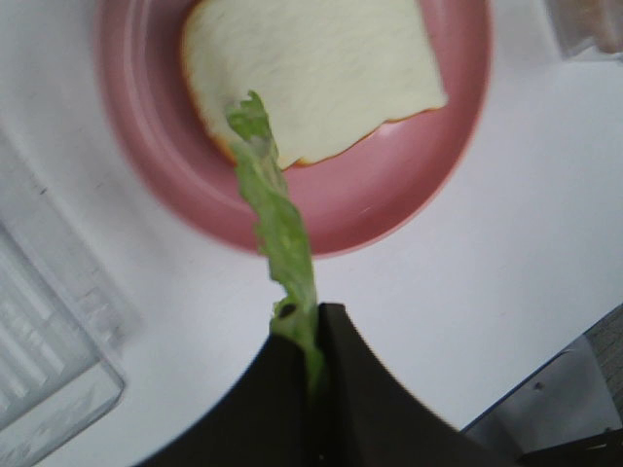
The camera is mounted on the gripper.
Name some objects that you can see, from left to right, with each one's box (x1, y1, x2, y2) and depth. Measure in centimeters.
clear plastic container: [0, 128, 135, 467], 26.3 cm
pink plate: [96, 0, 491, 255], 29.0 cm
white bread slice: [181, 0, 447, 168], 25.3 cm
clear plastic container: [546, 0, 623, 60], 29.8 cm

